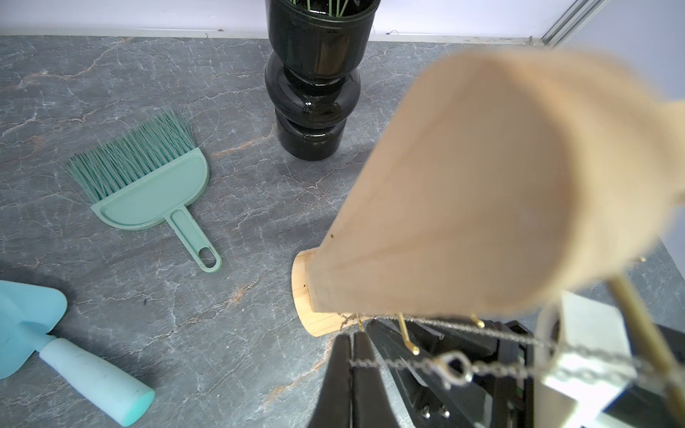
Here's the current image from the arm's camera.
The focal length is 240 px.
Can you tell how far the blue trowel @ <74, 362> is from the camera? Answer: The depth is 0.204 m.
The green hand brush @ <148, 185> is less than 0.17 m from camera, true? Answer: no
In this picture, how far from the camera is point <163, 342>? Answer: I'd say 0.238 m.
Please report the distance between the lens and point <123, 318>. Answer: It's about 0.238 m away.
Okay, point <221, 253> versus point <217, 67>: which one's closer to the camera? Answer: Point <221, 253>, I think.
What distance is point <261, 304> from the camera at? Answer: I'd estimate 0.266 m.
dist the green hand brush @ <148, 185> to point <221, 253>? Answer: approx 0.112 m
